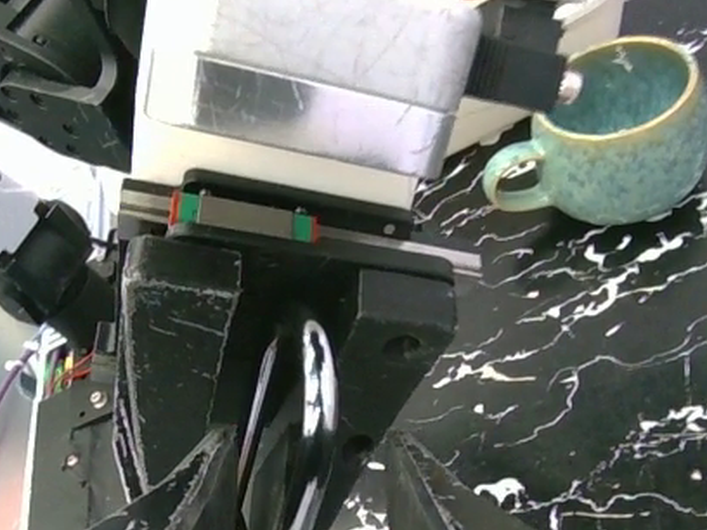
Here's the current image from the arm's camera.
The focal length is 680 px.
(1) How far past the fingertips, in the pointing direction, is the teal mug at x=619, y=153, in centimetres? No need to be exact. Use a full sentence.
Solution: Moving straight along its axis, the tool tip reaches the level of the teal mug at x=619, y=153 after 26cm.
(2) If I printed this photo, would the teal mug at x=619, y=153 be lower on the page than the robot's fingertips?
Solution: No.
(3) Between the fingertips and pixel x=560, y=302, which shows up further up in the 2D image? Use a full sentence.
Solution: Pixel x=560, y=302 is further up in the 2D image.
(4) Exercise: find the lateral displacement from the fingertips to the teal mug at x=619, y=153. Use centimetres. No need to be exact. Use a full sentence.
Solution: The lateral offset of the teal mug at x=619, y=153 from the gripper fingertips is 18cm right.
